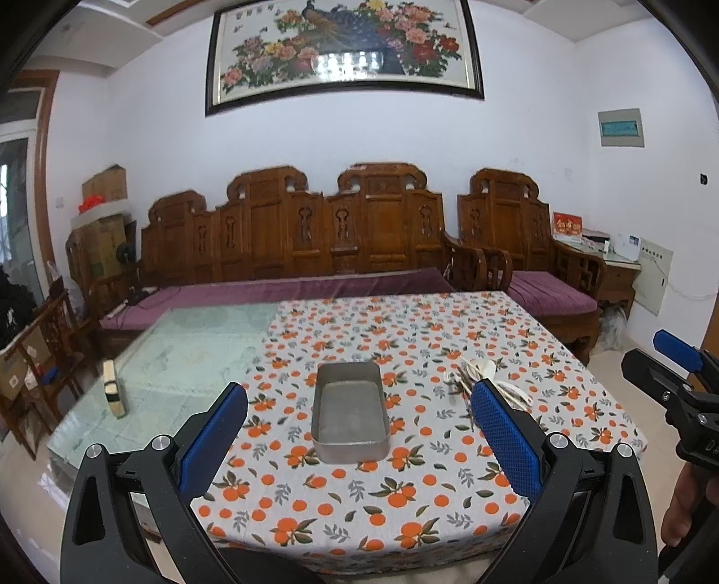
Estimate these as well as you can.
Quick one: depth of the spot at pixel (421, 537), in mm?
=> approximately 260 millimetres
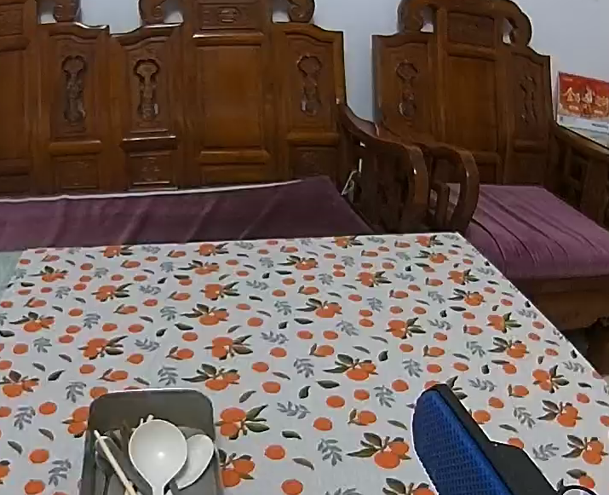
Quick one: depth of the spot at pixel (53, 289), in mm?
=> approximately 748 millimetres
